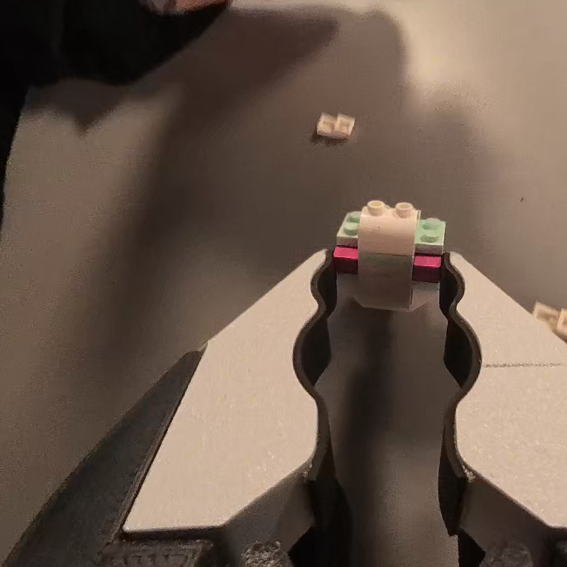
[request] Distance to pixel column 23, row 145 exceeds distance to pixel column 542, row 461 by how much?
[A] 17.9 inches
[B] 9.0 inches
[reply] [B]
[request] Depth of pixel column 118, row 325 from the viewer?
[A] 12.8 inches
[B] 8.3 inches
[reply] [B]
[request] Depth to pixel column 149, row 463, please.
[A] 3.1 inches
[B] 0.3 inches
[C] 0.7 inches
[D] 1.5 inches
[reply] [A]
[request] Measure the straight-line distance from pixel column 118, row 325 to pixel column 23, row 145.
[A] 3.8 inches
[B] 1.8 inches
[C] 2.6 inches
[D] 5.5 inches
[reply] [D]
